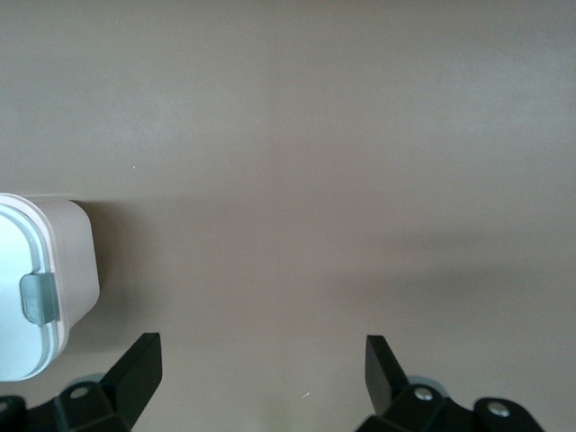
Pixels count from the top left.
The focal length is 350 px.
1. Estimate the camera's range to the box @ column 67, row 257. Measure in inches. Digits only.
18.6
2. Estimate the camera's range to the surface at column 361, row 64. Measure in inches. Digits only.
20.8
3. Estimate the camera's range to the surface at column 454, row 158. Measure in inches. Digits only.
21.7
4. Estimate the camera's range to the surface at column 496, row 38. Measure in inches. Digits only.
20.6
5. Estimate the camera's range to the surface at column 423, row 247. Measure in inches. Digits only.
22.7
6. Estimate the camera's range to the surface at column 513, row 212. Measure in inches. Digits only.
22.3
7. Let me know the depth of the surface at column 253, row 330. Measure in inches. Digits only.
23.7
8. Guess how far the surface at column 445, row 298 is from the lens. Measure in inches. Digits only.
23.2
